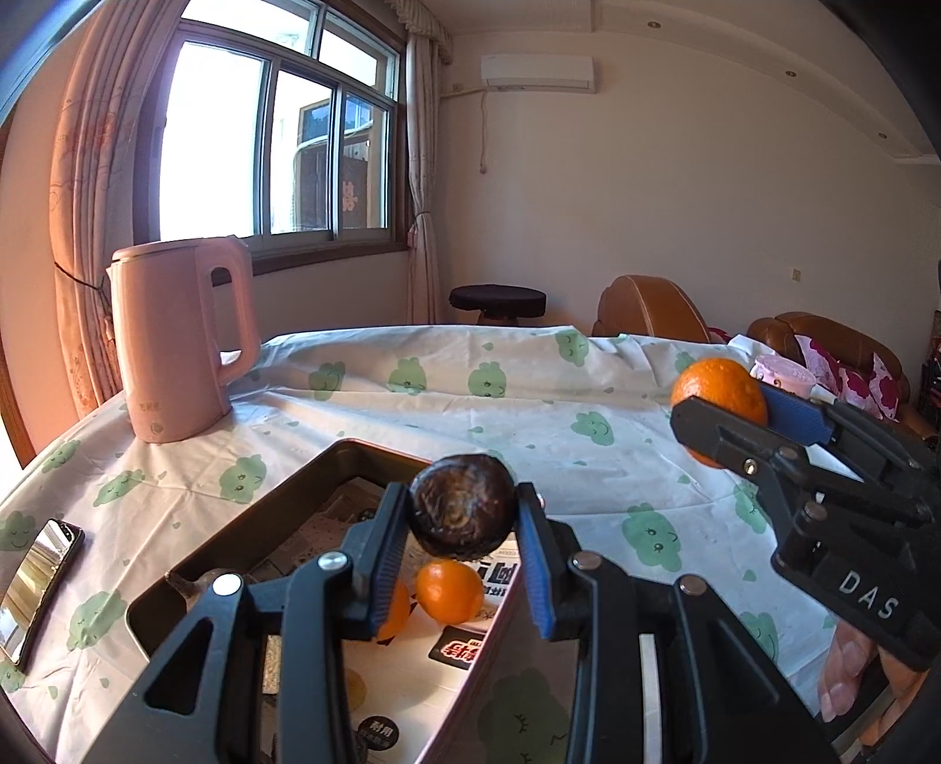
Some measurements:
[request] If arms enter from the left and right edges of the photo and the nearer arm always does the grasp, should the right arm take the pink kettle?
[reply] no
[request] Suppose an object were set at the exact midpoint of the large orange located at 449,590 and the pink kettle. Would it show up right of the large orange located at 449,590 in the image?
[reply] no
